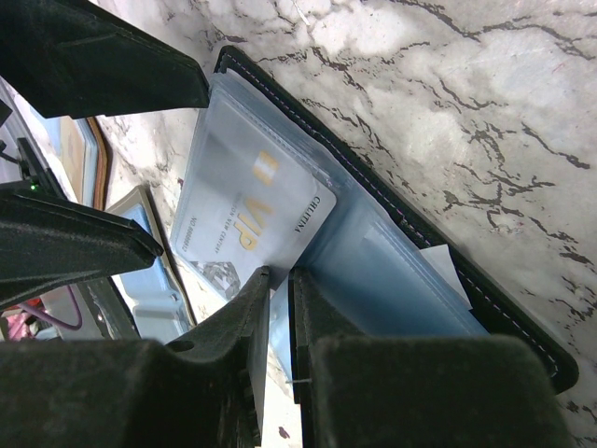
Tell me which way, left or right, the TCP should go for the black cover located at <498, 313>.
right
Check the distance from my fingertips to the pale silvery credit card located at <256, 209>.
31 mm
